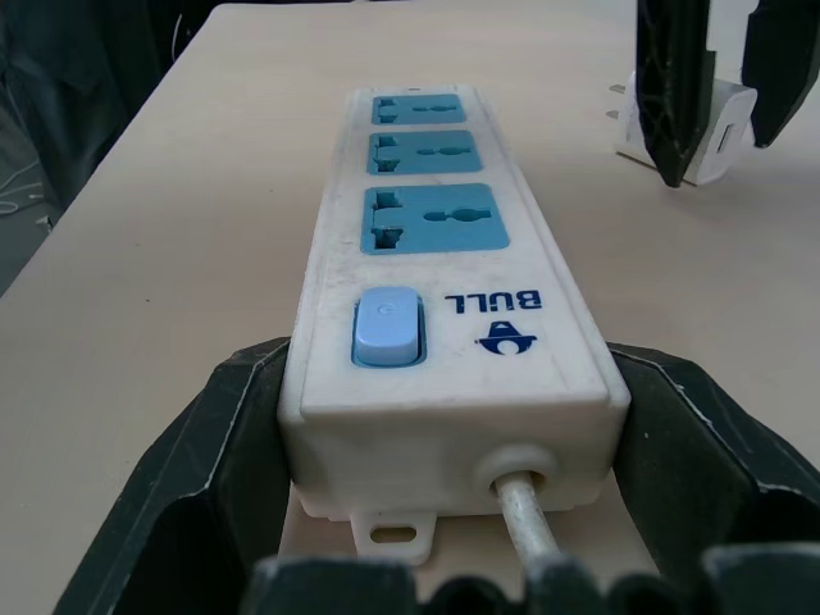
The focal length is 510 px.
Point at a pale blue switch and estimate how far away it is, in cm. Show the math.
Location: (386, 326)
Edge pixels: (354, 327), (423, 327)
Size in pixels = 423 - 354 = 69 px
True size ≈ 1.1 cm
Distance = focal length · true size / size in pixels = 510 · 1.1 / 69 = 8.1 cm
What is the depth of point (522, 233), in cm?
11.1
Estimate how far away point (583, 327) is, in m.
0.087
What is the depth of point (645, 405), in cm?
7.5
